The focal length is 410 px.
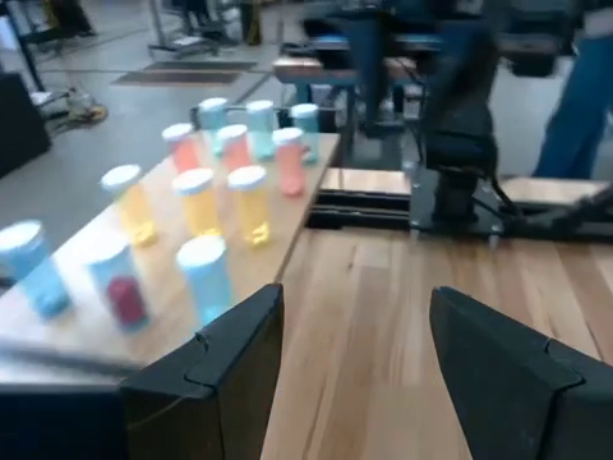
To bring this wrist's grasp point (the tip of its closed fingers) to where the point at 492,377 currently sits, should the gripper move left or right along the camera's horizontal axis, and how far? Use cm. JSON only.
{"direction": "right", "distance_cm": 1.9}

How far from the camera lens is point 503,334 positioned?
7.5 centimetres

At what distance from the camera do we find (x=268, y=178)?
43.6cm

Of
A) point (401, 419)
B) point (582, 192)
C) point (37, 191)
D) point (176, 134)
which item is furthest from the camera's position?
point (37, 191)

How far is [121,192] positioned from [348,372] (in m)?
0.257

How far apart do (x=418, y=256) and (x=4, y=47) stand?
4333mm

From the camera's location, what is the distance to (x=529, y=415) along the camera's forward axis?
6.3 cm

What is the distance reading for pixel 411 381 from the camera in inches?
15.05

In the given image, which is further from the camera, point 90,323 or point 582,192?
point 582,192

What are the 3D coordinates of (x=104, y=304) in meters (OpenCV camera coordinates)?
(-0.140, 0.052, 0.293)

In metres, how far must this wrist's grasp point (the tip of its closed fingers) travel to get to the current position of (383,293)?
0.385

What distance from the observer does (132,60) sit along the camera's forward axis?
485.0 centimetres

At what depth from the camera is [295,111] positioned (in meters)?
0.429

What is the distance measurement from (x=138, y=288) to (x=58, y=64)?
16.348 feet

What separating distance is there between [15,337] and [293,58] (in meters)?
1.466

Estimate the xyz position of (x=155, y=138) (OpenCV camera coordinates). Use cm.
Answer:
(-110.8, -67.1, 310.2)

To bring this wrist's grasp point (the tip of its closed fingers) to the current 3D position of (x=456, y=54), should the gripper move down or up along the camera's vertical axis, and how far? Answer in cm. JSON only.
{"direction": "up", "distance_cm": 15.1}

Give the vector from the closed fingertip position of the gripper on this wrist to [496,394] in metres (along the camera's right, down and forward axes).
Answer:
(0.019, 0.010, -0.036)

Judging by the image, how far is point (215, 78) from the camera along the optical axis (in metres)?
4.266

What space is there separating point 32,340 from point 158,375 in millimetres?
264

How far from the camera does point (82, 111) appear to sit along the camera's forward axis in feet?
11.484

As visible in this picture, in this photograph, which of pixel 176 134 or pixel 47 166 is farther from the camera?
pixel 47 166

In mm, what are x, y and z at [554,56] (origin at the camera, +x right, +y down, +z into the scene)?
(177, -123, 284)

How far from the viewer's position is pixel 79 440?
0.117 feet

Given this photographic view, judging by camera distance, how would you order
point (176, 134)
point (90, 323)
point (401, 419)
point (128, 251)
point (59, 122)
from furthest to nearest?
point (59, 122) > point (176, 134) > point (401, 419) > point (90, 323) > point (128, 251)

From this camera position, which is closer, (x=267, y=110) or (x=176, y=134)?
(x=176, y=134)

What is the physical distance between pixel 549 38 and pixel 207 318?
0.298 m
